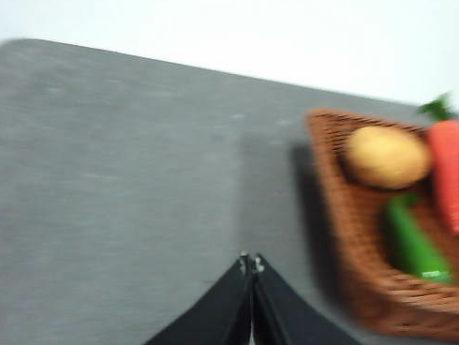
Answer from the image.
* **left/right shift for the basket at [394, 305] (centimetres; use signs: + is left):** -8.7
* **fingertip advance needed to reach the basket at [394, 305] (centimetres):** 10.3
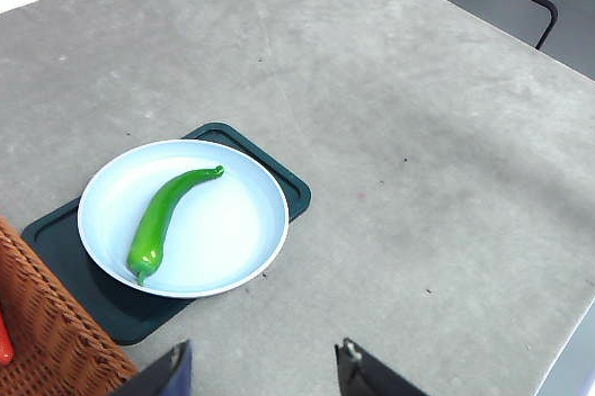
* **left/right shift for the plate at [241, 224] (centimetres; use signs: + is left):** +2.6
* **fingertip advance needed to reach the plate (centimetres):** 38.9
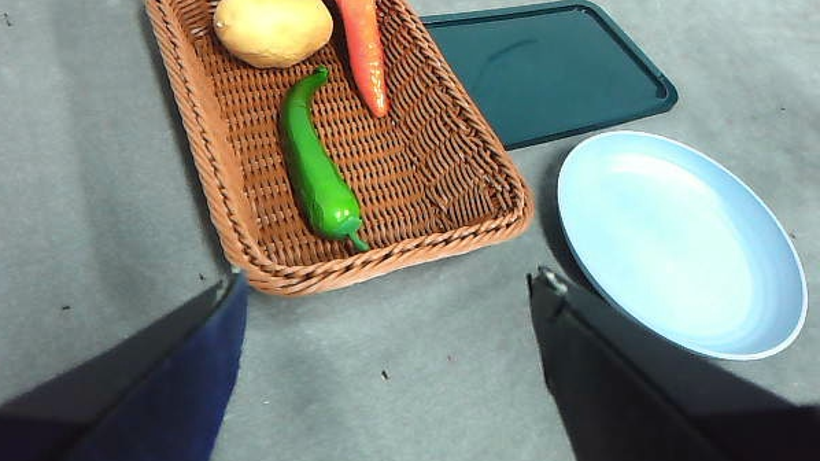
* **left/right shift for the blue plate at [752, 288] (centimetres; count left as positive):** -27.1
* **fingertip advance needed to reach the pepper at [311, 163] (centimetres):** 25.9
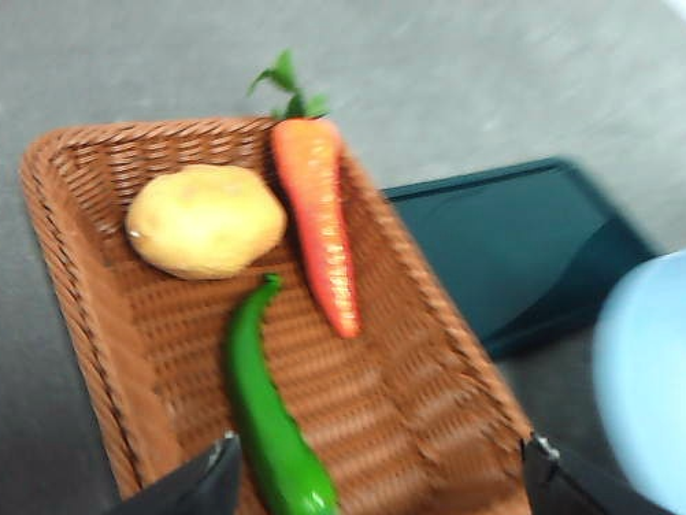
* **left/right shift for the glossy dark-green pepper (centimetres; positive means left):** +5.7
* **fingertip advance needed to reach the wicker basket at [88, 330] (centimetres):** 15.4
